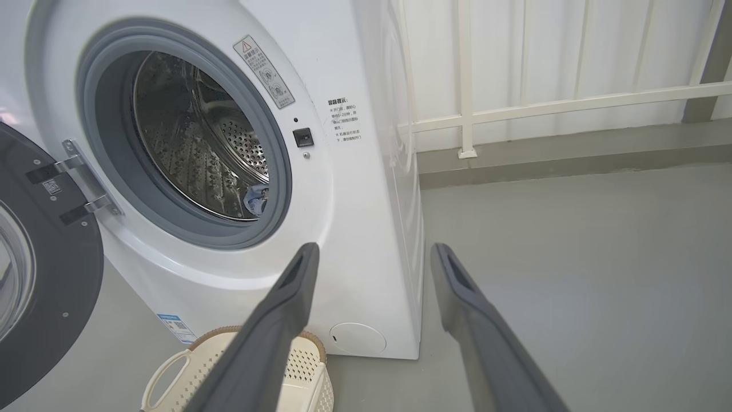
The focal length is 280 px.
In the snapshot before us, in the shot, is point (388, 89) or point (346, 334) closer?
point (388, 89)

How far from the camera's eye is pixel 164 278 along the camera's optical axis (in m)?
0.547

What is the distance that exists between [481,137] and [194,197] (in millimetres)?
1095

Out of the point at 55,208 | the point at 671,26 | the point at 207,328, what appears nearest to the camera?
the point at 55,208

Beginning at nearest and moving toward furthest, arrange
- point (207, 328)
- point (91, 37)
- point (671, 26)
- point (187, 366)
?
point (91, 37), point (187, 366), point (207, 328), point (671, 26)

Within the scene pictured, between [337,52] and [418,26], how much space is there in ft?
2.739

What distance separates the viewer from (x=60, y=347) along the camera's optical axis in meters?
0.420

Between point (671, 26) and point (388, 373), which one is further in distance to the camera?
point (671, 26)

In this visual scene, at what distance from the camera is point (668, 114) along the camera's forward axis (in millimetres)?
1028

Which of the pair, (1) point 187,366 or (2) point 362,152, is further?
(1) point 187,366

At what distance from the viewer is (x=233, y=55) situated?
314 millimetres

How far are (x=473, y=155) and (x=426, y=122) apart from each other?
241mm

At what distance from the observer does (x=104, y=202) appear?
18.62 inches

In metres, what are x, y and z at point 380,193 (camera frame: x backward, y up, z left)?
(-0.354, 0.019, -0.018)

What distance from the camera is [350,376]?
556mm

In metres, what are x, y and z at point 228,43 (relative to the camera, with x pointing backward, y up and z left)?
(-0.308, 0.186, 0.156)

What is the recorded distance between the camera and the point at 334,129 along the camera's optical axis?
32.0 cm

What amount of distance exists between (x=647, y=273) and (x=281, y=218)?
0.790 m

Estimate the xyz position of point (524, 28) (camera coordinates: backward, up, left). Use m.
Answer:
(-0.907, 0.599, -0.524)

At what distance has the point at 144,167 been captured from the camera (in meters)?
0.501

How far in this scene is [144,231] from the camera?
0.512m

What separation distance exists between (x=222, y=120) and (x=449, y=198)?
31.12 inches

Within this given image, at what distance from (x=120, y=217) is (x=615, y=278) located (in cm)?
103.1
